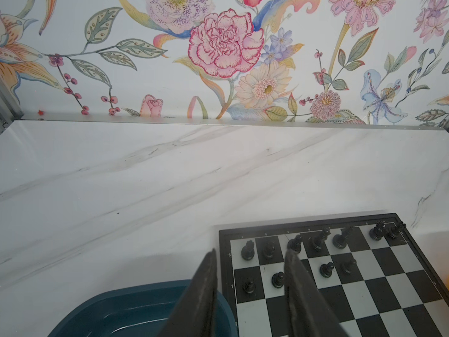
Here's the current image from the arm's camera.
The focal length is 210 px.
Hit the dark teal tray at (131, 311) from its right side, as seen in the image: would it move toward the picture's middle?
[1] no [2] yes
1
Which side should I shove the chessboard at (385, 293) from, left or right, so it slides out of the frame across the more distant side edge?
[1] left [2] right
2
